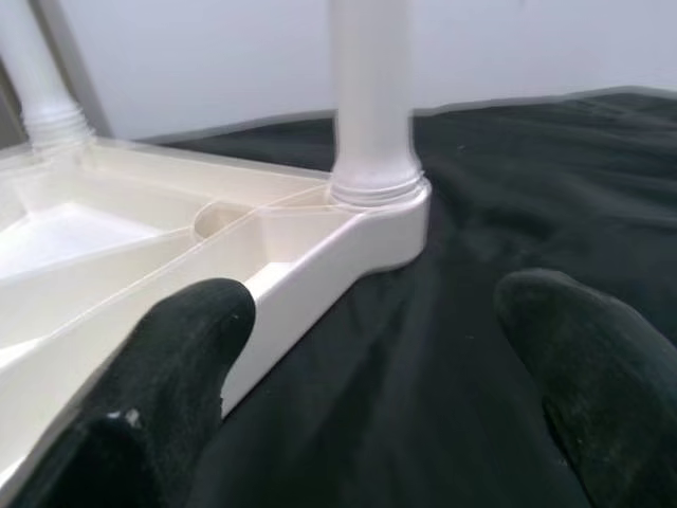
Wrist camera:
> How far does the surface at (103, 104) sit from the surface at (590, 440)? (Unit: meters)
~0.506 m
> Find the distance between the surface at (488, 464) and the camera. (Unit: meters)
~0.143 m
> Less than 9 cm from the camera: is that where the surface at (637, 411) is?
yes
